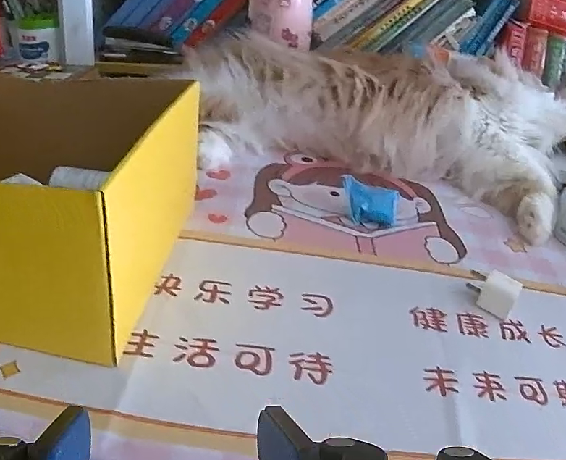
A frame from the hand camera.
long-haired cat visible	true
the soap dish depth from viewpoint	not in the image
